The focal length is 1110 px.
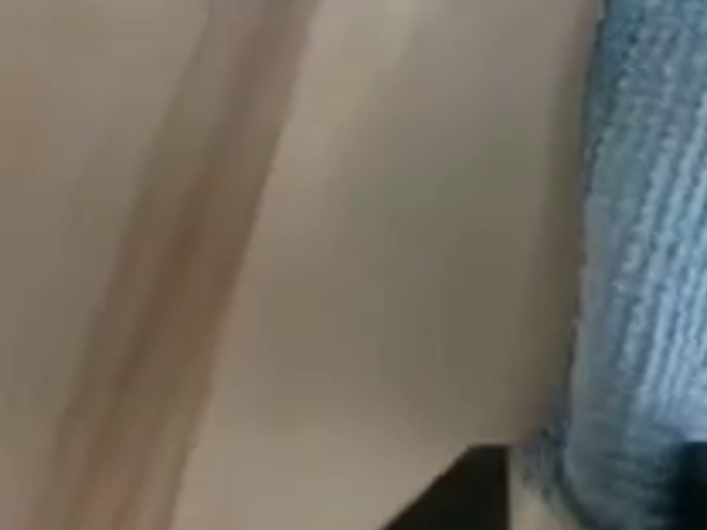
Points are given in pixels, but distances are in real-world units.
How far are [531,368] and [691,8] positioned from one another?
43 mm

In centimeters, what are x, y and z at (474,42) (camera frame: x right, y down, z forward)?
(1.4, -2.4, 12.1)

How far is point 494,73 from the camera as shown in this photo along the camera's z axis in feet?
0.397

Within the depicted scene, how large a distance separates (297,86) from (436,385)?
1.42 inches

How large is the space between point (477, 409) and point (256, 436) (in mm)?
25

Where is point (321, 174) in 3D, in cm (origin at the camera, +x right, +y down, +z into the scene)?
(-0.3, -1.0, 12.2)

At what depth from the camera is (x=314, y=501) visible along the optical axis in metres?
0.123

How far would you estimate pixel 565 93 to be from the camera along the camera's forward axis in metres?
0.121

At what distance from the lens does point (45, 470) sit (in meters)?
0.124

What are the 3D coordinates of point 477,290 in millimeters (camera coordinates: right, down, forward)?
(14, 3, 122)

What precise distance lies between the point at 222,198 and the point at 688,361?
54 mm

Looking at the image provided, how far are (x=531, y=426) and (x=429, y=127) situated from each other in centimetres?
3.5

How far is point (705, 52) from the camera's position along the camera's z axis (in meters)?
0.118

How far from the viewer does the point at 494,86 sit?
12.1 centimetres

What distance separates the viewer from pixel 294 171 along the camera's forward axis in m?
0.122

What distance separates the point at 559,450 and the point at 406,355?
0.020m

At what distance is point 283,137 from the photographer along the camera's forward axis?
0.399ft

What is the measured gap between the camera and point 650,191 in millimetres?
118
